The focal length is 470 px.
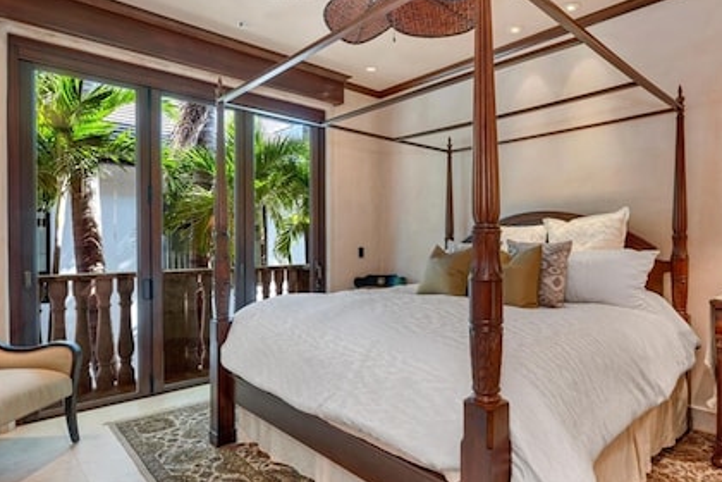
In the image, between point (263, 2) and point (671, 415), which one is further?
point (263, 2)

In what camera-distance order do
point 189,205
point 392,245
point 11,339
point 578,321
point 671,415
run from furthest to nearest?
point 392,245, point 189,205, point 11,339, point 671,415, point 578,321

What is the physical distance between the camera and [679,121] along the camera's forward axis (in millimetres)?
2652

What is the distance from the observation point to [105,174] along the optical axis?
12.2 ft

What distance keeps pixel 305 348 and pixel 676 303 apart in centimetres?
224

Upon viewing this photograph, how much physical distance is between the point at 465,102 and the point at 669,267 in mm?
2300

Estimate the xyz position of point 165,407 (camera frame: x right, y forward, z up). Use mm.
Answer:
(-1356, 3506, -1179)

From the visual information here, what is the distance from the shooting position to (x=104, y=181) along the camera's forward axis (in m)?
3.72

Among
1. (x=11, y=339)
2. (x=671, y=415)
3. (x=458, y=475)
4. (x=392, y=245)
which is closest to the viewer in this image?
(x=458, y=475)

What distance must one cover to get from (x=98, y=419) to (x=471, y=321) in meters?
3.01

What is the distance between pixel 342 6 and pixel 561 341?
192 centimetres

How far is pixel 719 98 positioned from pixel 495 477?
8.76 feet

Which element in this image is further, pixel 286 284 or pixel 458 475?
pixel 286 284

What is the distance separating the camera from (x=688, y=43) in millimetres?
2748

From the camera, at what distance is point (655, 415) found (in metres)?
2.25

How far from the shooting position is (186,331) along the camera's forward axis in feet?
13.3

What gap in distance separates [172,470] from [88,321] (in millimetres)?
1677

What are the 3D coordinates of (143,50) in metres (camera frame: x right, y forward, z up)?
(-1.53, 3.62, 1.36)

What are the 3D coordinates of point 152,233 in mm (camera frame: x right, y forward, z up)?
(-1567, 3821, 56)

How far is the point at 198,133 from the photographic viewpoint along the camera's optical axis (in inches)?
163

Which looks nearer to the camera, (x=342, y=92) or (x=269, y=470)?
(x=269, y=470)

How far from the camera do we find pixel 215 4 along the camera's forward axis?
3397 mm

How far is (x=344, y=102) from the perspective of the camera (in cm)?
485
